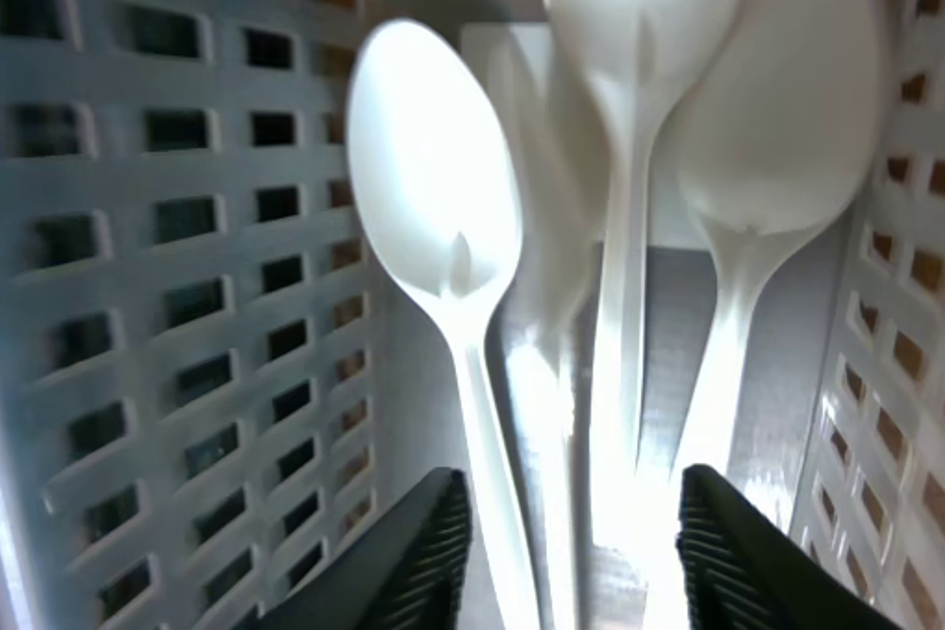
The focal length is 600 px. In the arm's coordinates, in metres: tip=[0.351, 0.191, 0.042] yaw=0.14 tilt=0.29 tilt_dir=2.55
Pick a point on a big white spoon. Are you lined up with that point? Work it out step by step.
Big white spoon: at (777, 123)
Going straight down, the gripper lands at: (609, 395)
Error right in the image: about 0.033 m
Error up in the image: about 0.061 m
Image right, in the arm's axes = (cos(yaw), sin(yaw)) = (cos(0.14), sin(0.14)) = (0.990, 0.140)
Image up, in the arm's axes = (-sin(yaw), cos(yaw)) = (-0.140, 0.990)
Move = error right * image right + error up * image up = 0.033 * (0.990, 0.140) + 0.061 * (-0.140, 0.990) = (0.024, 0.065) m
New position = tip + move = (0.351, 0.191) + (0.024, 0.065) = (0.375, 0.256) m
Length of the move = sqrt(0.024^2 + 0.065^2) = 0.069 m
Lined up (within 0.02 m)? 0.069 >= 0.02, so no
